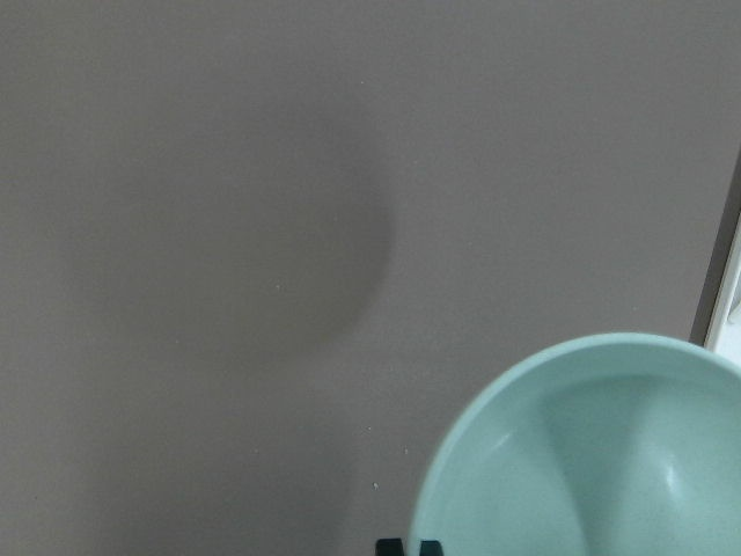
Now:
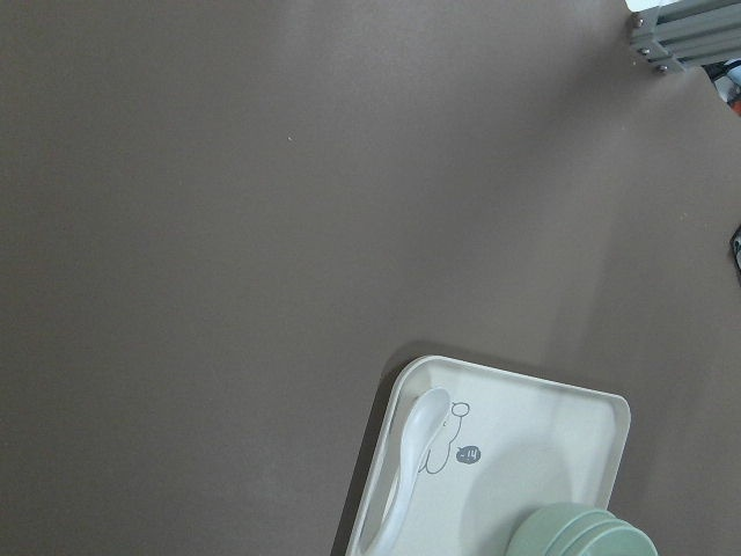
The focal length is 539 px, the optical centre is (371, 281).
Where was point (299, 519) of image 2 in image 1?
[671, 267]
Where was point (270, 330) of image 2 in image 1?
[652, 28]
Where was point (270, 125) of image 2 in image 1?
out of view
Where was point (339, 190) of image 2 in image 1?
out of view
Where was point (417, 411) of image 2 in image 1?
out of view
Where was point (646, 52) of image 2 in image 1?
out of view
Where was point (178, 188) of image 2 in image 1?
out of view
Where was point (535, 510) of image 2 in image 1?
out of view
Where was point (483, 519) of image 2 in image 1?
out of view
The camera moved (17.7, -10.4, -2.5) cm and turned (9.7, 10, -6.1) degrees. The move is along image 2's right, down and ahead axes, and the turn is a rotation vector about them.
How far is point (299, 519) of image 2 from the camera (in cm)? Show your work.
Same point in image 1: (671, 267)
Lens distortion: small
Without the rotation = (671, 267) rotated by (-9.7, -10, 6.1) degrees = (556, 382)
Shift in x = 556 - 299 = 257 px
Pixels from centre = 556 - 371 = 185 px
Depth = (focal length * move right - pixels from centre * move ahead) / shift = (539 * 17.7 - 185 * (-2.5)) / 257 = (9540.3 - (-462.5)) / 257 = 10002.8 / 257 = 38.9 cm
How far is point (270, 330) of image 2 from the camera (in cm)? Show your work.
Same point in image 1: (652, 28)
Lens distortion: small
Without the rotation = (652, 28) rotated by (-9.7, -10, 6.1) degrees = (547, 168)
Shift in x = 547 - 270 = 277 px
Pixels from centre = 547 - 371 = 176 px
Depth = (focal length * move right - pixels from centre * move ahead) / shift = (539 * 17.7 - 176 * (-2.5)) / 277 = (9540.3 - (-440)) / 277 = 9980.3 / 277 = 36.0 cm
